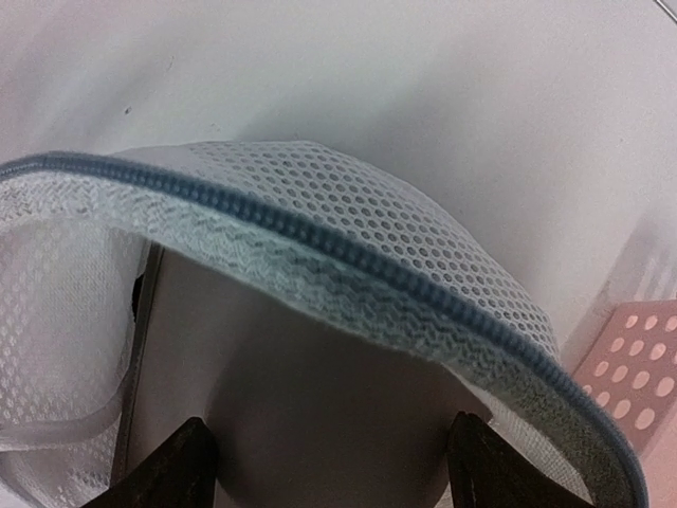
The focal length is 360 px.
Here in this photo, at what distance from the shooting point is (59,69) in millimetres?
194

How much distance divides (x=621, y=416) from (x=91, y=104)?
331mm

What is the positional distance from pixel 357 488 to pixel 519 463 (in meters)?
0.046

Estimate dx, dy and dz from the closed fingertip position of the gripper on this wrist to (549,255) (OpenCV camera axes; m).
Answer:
(0.113, -0.051, 0.071)

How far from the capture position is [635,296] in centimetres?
16.0

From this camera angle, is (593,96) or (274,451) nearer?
(274,451)

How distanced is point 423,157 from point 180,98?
5.48 inches

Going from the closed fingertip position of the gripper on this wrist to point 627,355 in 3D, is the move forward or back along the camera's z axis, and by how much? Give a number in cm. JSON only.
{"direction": "forward", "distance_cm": 3.2}

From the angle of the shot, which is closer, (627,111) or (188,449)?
(188,449)

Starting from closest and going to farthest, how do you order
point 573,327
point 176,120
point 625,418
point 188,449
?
point 188,449
point 625,418
point 573,327
point 176,120

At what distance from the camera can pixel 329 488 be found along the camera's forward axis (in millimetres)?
87

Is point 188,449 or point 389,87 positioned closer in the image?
point 188,449

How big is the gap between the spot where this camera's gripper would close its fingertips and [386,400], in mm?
19

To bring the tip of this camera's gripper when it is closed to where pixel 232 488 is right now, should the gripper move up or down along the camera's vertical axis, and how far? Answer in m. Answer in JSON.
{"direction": "down", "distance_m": 0.017}

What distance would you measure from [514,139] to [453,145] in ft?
0.120

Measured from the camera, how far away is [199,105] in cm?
18.2

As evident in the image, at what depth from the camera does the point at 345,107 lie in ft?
0.581

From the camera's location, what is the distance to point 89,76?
19.1cm

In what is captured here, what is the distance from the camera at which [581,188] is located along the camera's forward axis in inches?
6.57

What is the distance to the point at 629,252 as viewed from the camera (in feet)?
0.533

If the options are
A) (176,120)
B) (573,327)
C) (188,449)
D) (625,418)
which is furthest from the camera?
(176,120)

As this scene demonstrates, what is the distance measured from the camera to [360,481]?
0.289ft

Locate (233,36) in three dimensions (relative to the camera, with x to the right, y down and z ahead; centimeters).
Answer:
(-5.9, -13.0, 18.5)

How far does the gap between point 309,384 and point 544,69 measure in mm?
214

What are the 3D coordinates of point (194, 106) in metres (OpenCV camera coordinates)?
(-0.077, -0.083, 0.183)

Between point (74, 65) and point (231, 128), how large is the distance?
15.2cm

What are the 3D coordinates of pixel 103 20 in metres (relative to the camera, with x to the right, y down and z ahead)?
(-0.171, -0.175, 0.195)
